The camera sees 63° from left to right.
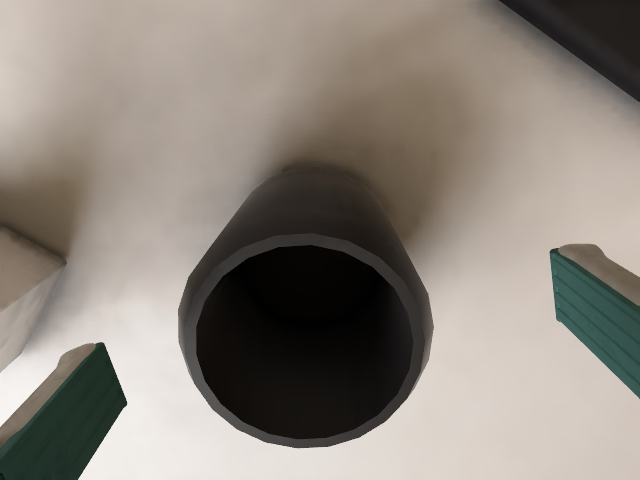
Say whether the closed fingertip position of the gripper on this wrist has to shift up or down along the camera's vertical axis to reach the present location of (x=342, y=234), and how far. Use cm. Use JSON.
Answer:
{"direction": "up", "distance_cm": 3.1}

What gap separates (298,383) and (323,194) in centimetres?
8.4

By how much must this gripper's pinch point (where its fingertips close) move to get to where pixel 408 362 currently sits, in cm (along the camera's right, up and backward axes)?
(2.9, -1.5, -1.7)

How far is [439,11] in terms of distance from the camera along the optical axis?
0.822 ft

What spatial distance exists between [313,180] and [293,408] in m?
0.10

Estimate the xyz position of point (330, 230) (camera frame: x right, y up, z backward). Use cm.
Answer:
(0.3, 0.3, -17.2)

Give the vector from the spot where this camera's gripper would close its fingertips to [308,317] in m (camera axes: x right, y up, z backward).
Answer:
(-0.009, -0.012, -0.108)

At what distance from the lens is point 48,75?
261 mm

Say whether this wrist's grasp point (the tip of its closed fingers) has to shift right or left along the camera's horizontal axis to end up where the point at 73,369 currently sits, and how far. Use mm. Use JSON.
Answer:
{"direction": "left", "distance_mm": 76}

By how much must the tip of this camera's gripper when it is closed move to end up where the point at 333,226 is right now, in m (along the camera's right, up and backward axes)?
(0.002, 0.033, -0.004)

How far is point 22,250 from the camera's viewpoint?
27.6 centimetres

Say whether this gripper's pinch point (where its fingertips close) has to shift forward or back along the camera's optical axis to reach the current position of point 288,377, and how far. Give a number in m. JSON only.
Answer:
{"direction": "forward", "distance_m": 0.061}

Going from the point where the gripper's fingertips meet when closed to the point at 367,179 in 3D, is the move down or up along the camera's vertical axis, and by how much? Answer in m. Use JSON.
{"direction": "up", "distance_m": 0.061}

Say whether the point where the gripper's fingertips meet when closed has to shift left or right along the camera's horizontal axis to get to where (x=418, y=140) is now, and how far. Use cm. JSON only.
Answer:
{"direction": "right", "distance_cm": 4.8}

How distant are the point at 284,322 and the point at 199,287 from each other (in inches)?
4.28

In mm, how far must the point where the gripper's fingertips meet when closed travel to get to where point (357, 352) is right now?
74

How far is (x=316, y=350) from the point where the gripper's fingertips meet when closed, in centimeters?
8.9

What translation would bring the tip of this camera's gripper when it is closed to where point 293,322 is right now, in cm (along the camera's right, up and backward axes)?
(-1.7, -1.5, -10.8)

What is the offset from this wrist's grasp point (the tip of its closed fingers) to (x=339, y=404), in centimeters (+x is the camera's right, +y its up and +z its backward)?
(0.5, -3.7, -4.0)

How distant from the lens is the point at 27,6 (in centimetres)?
25.2
